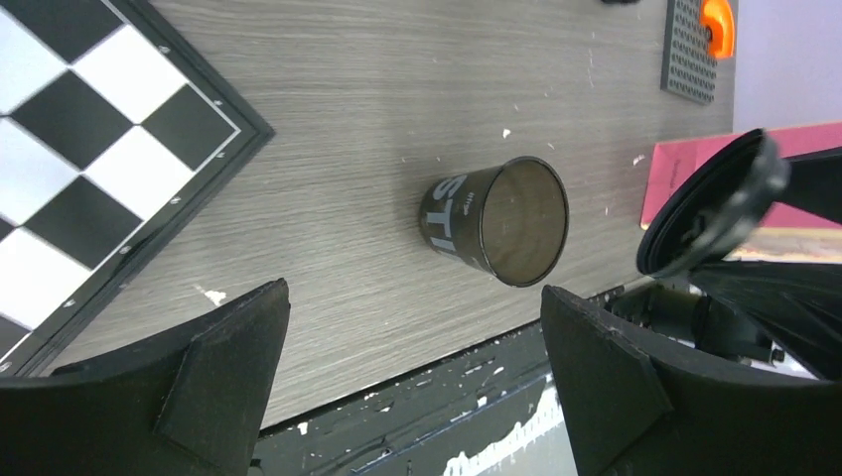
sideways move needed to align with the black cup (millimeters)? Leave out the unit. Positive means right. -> +64
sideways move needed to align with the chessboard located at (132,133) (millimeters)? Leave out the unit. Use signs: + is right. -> -146
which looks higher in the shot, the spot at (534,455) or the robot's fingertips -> The robot's fingertips
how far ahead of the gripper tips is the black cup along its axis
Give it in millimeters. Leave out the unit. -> 159
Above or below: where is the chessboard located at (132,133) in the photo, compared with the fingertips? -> Above
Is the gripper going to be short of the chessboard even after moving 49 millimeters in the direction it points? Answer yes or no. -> Yes
